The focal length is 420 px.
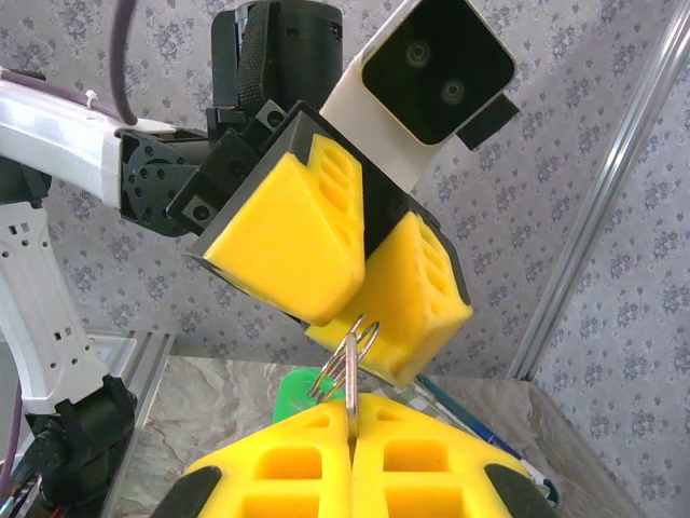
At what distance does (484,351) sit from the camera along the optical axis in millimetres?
905

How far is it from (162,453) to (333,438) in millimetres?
572

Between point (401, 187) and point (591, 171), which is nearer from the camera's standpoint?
point (401, 187)

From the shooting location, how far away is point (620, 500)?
2.091 feet

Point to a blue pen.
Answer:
(485, 433)

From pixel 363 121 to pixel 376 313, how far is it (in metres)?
0.085

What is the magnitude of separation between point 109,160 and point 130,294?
52.2cm

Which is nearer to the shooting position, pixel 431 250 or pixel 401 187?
pixel 431 250

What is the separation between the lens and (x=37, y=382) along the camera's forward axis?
1.270ft

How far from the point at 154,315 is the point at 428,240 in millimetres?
712

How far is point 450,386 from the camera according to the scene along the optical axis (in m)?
0.803

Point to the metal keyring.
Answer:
(331, 368)

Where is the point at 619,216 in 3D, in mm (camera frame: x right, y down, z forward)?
(493, -78, 753)

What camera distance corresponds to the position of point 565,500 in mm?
613

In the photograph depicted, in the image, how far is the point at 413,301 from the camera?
110 mm

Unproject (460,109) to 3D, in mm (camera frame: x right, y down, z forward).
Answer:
(43, -57, 158)

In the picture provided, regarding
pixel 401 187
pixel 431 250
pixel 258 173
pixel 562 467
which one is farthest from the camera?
pixel 562 467

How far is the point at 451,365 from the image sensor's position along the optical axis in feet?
2.972

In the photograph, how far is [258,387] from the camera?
693 millimetres

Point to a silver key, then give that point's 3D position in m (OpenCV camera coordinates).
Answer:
[353, 384], at (0.001, 0.023, 0.078)
